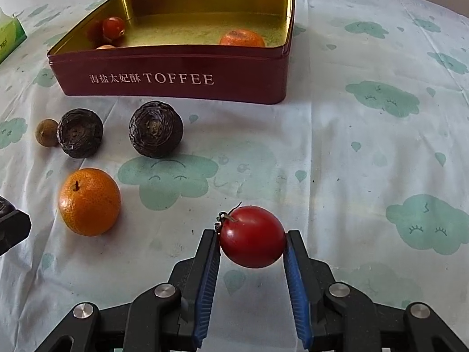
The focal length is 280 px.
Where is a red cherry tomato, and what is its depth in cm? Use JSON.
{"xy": [252, 236], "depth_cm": 10.7}
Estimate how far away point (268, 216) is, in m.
0.114
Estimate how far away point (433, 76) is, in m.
0.249
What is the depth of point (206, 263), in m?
0.095
